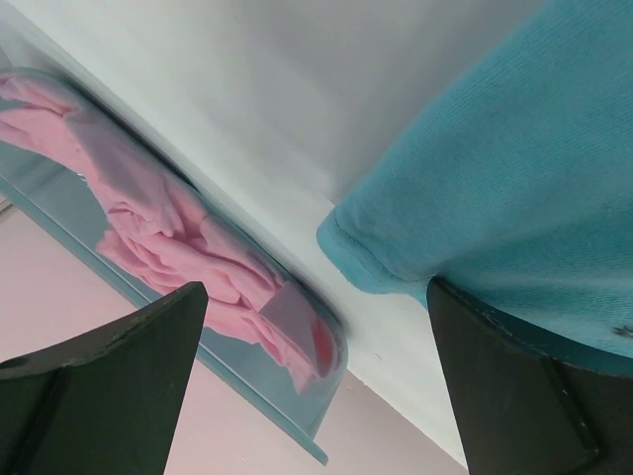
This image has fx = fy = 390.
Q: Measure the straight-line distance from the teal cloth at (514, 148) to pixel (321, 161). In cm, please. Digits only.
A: 7.4
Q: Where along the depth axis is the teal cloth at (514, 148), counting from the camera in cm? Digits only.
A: 8.5
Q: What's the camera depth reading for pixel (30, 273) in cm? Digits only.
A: 40.0
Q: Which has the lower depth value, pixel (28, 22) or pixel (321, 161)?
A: pixel (321, 161)
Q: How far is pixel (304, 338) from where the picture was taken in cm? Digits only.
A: 24.1
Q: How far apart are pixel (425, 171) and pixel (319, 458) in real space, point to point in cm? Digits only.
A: 20.3
